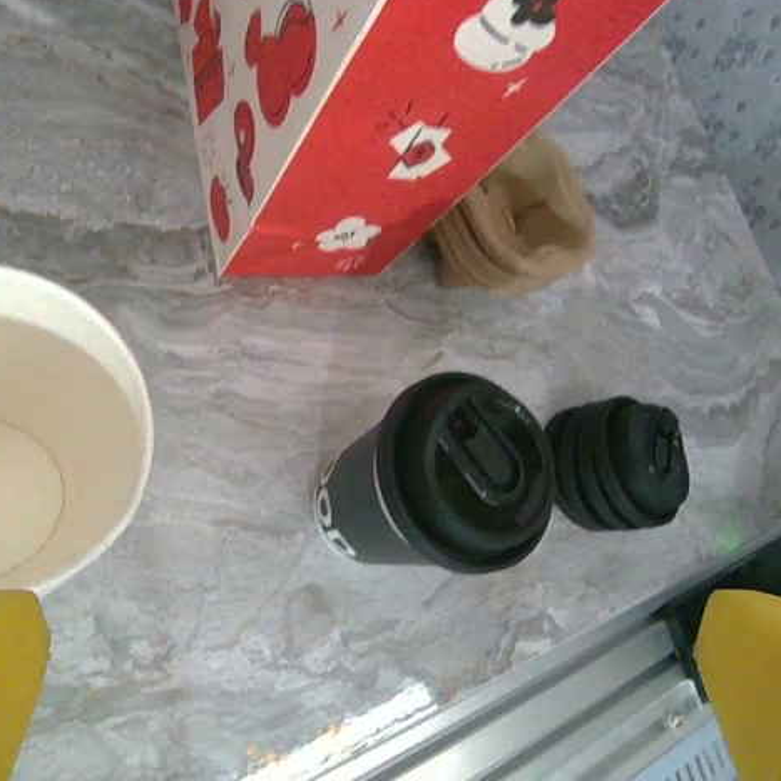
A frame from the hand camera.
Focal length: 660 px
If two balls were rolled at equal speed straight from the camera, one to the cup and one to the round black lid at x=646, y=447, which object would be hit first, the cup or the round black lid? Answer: the cup
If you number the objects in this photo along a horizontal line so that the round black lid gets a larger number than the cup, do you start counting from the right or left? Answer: left
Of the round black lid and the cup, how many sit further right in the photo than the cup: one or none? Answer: one
